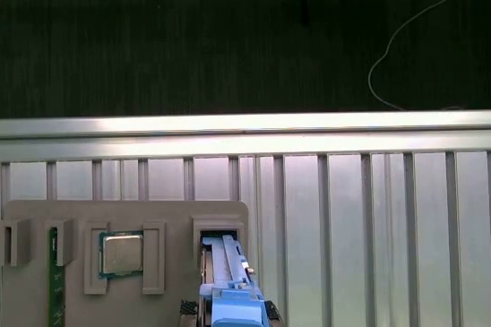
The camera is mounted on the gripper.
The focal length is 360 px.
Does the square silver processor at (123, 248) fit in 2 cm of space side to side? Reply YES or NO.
NO
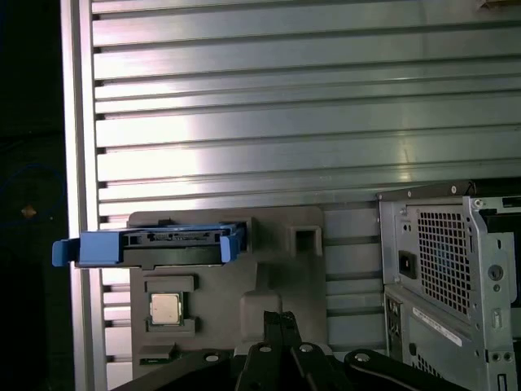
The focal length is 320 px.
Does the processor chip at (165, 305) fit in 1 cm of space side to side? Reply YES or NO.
NO
